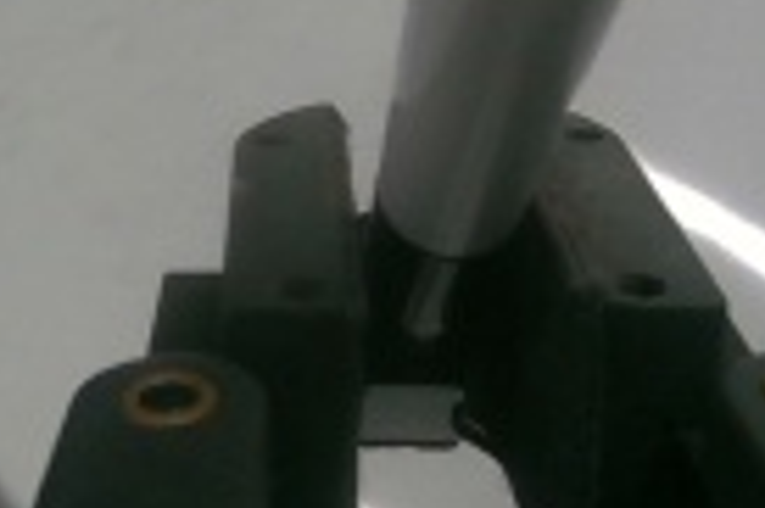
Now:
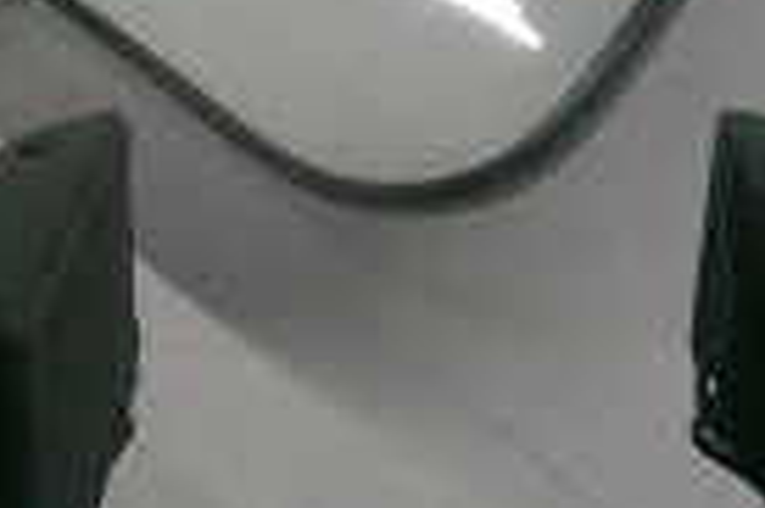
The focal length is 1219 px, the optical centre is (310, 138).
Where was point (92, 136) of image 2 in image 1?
on the gripper
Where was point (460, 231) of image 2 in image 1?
out of view
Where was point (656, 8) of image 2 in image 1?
out of view
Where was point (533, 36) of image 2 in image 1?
out of view
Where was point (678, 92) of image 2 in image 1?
out of view
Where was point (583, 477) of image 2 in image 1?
out of view
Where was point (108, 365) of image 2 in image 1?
on the gripper
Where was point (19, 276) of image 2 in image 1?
on the gripper
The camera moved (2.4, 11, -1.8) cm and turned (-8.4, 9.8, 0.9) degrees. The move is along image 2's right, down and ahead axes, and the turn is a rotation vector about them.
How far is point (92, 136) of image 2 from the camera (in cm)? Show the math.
In image 1: it moves with the camera, so can't triangulate
Depth ≈ 9.6 cm
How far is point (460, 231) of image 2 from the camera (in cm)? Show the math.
In image 1: out of view, so can't triangulate
Depth ≈ 19.5 cm
